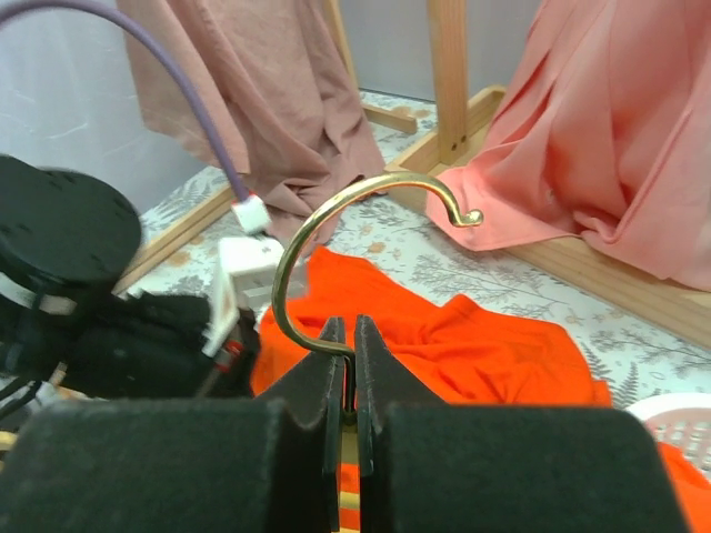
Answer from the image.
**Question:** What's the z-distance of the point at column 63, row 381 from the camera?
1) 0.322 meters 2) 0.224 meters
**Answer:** 2)

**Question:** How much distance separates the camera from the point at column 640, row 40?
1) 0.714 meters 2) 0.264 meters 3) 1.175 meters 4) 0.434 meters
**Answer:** 2)

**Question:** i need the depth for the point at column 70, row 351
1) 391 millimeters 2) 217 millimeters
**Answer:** 2)

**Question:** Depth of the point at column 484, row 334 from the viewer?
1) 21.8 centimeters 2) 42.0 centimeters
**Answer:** 2)

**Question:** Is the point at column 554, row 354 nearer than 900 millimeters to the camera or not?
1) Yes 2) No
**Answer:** 1)

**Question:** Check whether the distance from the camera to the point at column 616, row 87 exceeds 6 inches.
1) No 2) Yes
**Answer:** 2)

